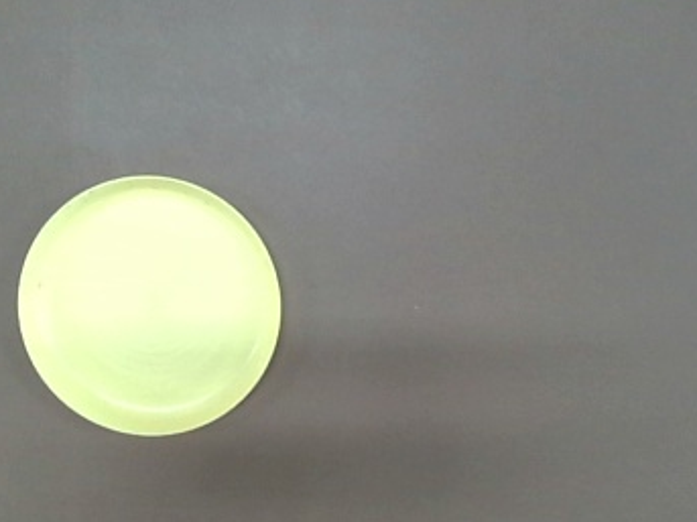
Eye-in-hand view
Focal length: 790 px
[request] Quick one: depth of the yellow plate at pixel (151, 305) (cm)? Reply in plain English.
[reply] Measured from the camera, the yellow plate at pixel (151, 305) is 55.9 cm away.
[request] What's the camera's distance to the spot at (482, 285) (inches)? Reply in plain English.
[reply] The spot at (482, 285) has a depth from the camera of 22.9 in.
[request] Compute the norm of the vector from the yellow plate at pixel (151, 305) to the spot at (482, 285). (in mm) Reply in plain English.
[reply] The real-world distance between the yellow plate at pixel (151, 305) and the spot at (482, 285) is approximately 241 mm.
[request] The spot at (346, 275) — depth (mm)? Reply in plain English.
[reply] From the viewpoint of this photo, the spot at (346, 275) is 574 mm away.
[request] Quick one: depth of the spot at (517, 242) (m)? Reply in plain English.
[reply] The distance from the camera to the spot at (517, 242) is 0.583 m.
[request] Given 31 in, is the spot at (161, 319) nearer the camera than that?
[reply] yes
